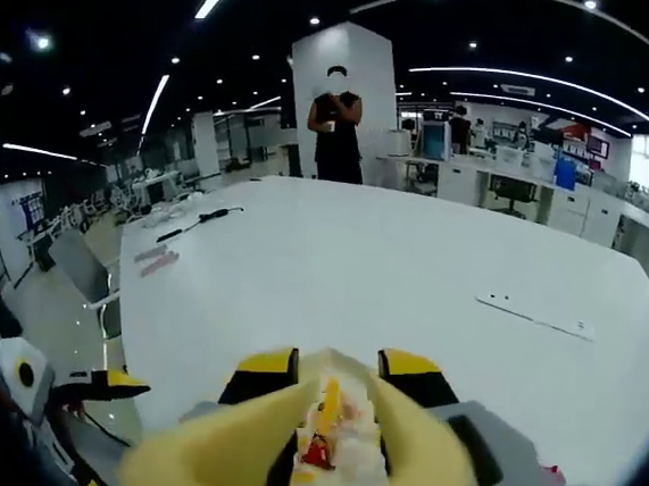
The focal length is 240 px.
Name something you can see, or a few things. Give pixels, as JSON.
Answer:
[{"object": "thin strip", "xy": [539, 313]}]

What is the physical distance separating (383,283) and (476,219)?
0.515 m

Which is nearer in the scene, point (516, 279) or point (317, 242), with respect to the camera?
point (516, 279)

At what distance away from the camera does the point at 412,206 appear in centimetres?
88.5

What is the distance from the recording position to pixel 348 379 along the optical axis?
0.278 m

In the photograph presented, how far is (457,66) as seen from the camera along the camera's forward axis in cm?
312.6

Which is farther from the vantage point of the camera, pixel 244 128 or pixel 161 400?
pixel 244 128

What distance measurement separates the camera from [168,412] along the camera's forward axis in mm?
226

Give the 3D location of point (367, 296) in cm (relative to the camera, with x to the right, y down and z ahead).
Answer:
(8.1, 10.2, 44.4)

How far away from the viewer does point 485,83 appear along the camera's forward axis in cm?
382.4

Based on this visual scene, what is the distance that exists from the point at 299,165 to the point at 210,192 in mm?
2074

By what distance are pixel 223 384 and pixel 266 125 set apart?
21.315ft

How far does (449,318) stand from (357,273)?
223 mm

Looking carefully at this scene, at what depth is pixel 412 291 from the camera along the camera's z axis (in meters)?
0.441

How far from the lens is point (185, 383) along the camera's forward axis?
10.99 inches

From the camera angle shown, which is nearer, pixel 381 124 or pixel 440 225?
pixel 440 225

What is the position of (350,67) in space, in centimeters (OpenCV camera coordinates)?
(27.8, -205.9, 225.6)

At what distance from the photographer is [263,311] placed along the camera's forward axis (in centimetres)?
43.0
